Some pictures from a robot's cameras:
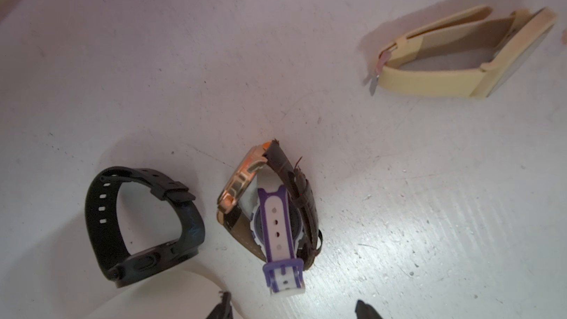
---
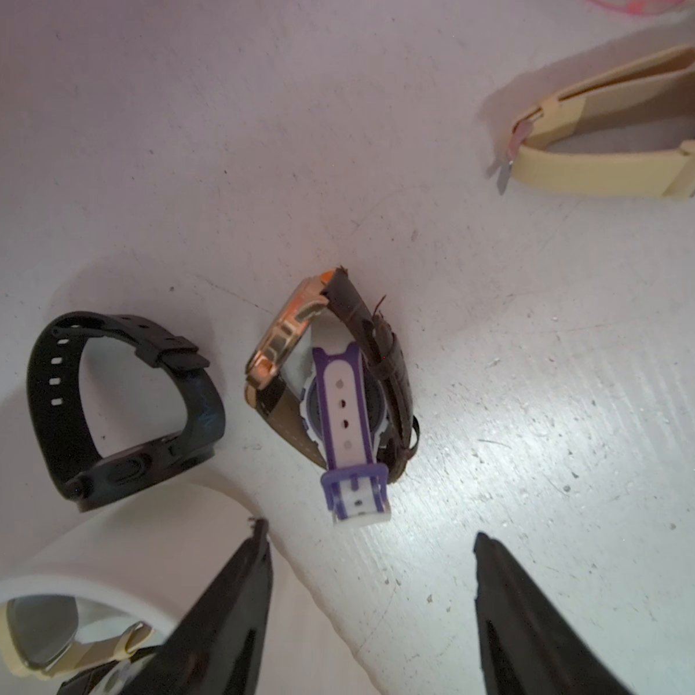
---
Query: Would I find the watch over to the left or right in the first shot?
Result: left
